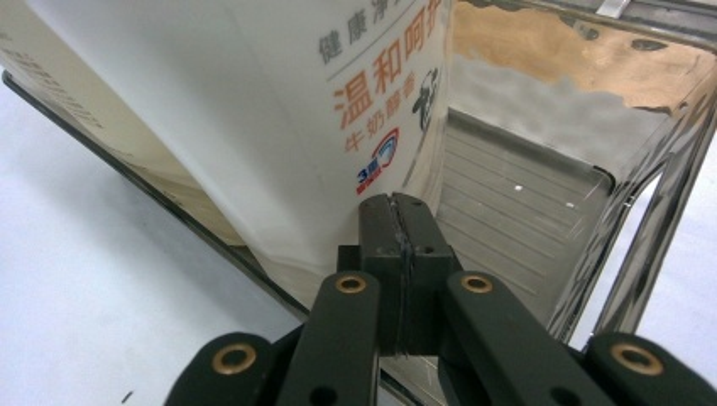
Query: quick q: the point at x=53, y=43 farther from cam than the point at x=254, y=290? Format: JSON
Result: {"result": false}
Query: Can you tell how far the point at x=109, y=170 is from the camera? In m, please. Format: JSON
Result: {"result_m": 0.236}
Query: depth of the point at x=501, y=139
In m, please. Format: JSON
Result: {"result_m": 0.206}
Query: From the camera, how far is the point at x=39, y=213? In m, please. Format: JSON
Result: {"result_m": 0.225}
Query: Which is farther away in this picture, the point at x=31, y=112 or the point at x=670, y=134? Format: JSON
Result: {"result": "point at x=31, y=112"}
